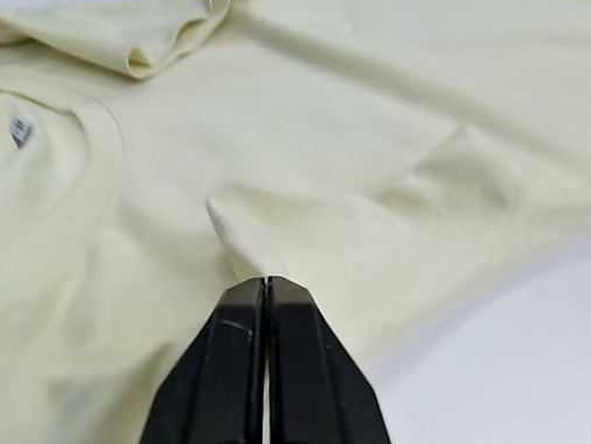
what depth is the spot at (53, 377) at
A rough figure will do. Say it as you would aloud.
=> Nine centimetres
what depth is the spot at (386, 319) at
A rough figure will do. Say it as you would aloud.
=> Eleven centimetres
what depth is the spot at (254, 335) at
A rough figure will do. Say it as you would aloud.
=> Seven centimetres
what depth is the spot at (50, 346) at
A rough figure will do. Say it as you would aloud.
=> Ten centimetres
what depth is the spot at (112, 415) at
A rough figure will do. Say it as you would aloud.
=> Eight centimetres
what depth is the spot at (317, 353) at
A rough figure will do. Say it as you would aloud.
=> Six centimetres
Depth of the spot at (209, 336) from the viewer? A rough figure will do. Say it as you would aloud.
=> Seven centimetres
